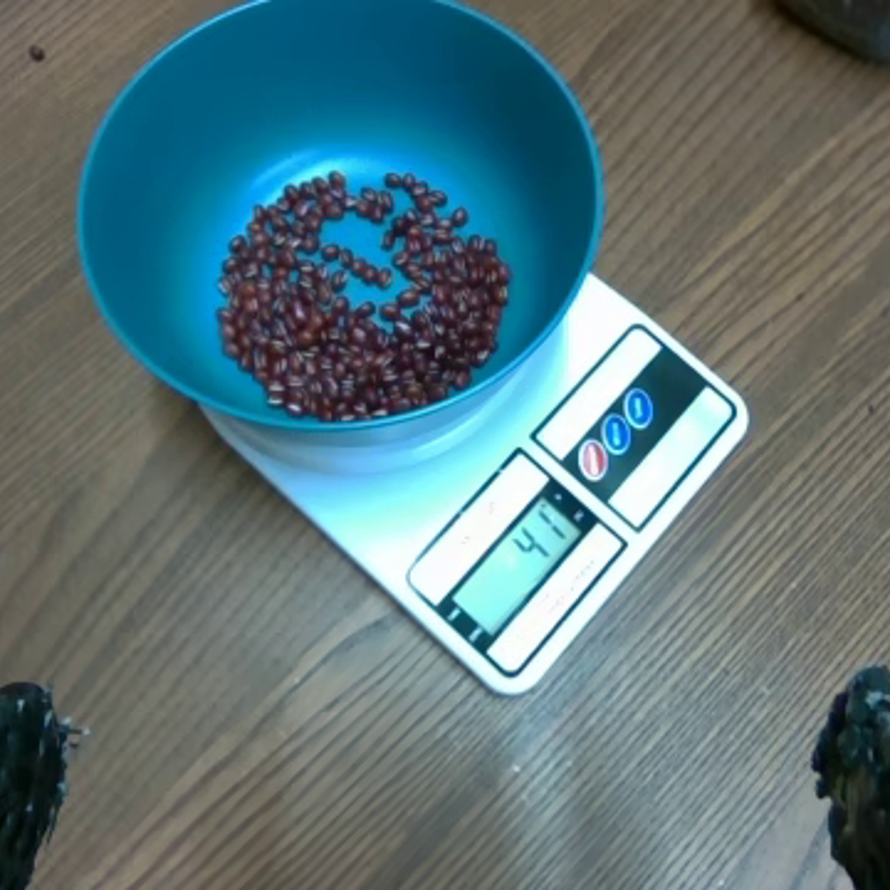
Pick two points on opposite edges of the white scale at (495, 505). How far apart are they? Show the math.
Actual size ≈ 15.1 cm
Edges: (357, 562), (610, 288)
Size in the image = √((610 - 357)² + (562 - 288)²) = 373 px
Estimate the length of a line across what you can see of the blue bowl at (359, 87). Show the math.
Actual size ≈ 16.5 cm
Edges: (77, 215), (601, 215)
Size in the image = 601 - 77 = 524 px
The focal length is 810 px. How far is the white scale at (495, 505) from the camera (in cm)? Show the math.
Distance = focal length · actual size / size in the image = 810 · 15.1 / 373 = 32.8 cm
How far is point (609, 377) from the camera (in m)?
0.321
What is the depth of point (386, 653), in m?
0.306
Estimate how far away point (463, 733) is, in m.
0.297
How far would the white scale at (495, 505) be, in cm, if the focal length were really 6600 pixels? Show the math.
Distance = focal length · actual size / size in the image = 6600 · 15.1 / 373 = 267.2 cm
